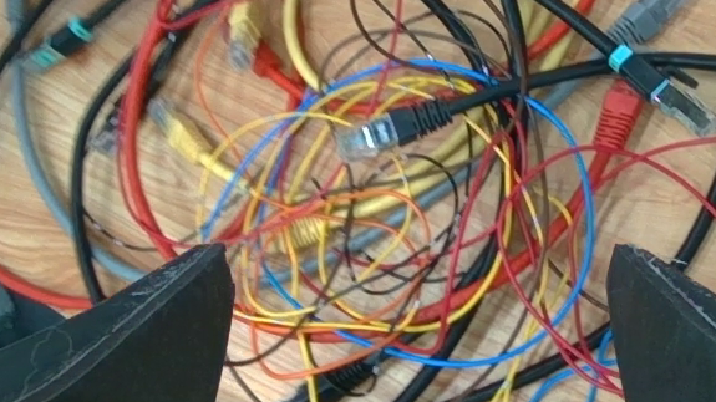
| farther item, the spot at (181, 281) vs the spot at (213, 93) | spot at (213, 93) |
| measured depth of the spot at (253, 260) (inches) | 13.8 |
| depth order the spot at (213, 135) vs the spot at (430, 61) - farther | spot at (213, 135) |
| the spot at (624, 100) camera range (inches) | 11.6 |
